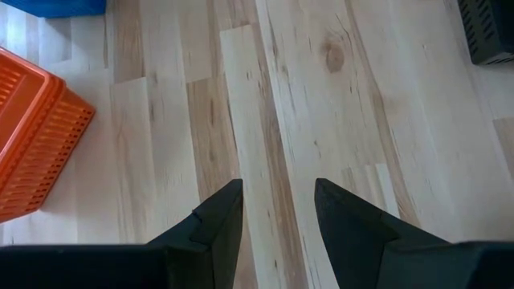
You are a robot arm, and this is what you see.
To protect a centred gripper from the black basket at 487,14, on which side should a bumper pad go, right or left?
Options: left | right
right
Where should a robot be, left or right of the orange basket at 45,115, to pull it away from the side edge of the picture it's nearest?
Options: right | left
right
